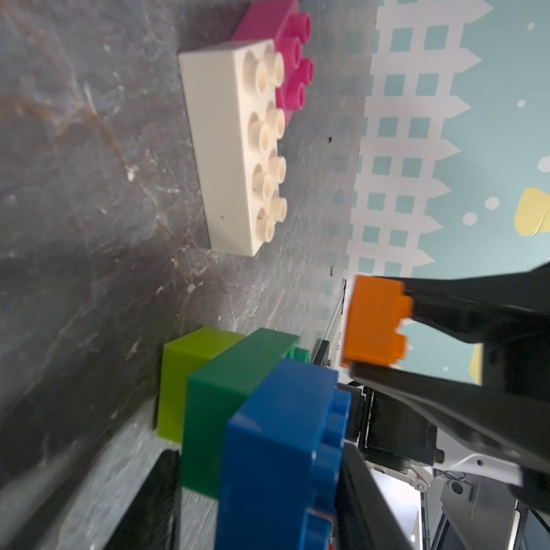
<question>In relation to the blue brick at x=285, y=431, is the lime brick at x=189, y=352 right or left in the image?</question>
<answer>Left.</answer>
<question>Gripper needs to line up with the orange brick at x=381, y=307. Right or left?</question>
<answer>Right.</answer>
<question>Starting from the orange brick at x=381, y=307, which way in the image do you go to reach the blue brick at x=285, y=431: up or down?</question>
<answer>Down.</answer>
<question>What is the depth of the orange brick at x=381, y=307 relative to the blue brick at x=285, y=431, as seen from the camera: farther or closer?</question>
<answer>Farther.</answer>
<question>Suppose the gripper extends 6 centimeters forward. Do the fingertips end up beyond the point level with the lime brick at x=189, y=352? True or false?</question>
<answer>True.</answer>
